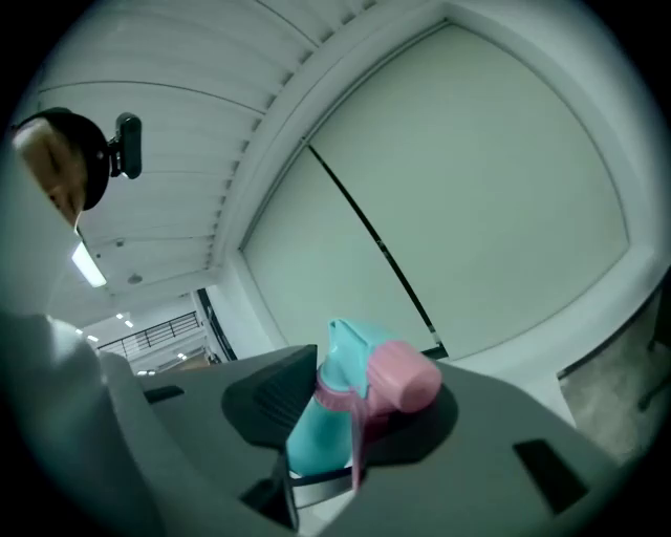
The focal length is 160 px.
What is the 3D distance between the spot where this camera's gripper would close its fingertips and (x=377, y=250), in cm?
105.8

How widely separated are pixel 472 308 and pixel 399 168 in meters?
1.023

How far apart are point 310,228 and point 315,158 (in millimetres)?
620

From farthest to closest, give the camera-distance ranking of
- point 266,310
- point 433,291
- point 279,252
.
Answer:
point 266,310, point 279,252, point 433,291

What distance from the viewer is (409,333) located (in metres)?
1.107

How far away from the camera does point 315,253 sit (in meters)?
1.425

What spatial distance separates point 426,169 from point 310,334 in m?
1.853

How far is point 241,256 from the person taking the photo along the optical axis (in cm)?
217.0

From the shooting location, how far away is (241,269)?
209.3cm

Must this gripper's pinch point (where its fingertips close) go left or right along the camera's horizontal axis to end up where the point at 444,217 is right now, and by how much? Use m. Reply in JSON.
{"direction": "right", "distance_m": 0.631}

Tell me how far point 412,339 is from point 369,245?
79.2 centimetres

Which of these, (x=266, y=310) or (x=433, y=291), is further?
(x=266, y=310)

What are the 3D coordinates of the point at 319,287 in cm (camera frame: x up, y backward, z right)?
(-18.8, -148.5, -19.6)

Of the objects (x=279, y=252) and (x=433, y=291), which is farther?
(x=279, y=252)

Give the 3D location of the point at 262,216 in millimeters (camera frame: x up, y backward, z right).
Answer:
(618, -1737, -925)

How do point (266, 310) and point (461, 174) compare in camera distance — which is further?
point (266, 310)

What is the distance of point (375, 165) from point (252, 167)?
3.810ft

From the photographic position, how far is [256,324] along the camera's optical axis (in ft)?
6.595

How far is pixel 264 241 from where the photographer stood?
71.22 inches

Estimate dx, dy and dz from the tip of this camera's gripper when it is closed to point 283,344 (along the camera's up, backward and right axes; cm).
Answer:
(-99.8, -188.0, -76.6)

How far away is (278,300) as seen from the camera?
75.27 inches

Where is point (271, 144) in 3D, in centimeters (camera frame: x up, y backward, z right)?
(109.2, -112.0, -60.6)

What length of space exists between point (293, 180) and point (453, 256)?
4.873 feet

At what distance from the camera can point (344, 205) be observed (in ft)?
3.835

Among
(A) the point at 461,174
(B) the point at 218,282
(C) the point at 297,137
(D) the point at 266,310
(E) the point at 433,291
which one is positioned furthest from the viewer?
(B) the point at 218,282

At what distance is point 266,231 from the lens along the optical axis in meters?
1.750

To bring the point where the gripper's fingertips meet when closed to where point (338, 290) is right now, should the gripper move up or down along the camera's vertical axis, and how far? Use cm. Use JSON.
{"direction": "down", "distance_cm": 13.8}
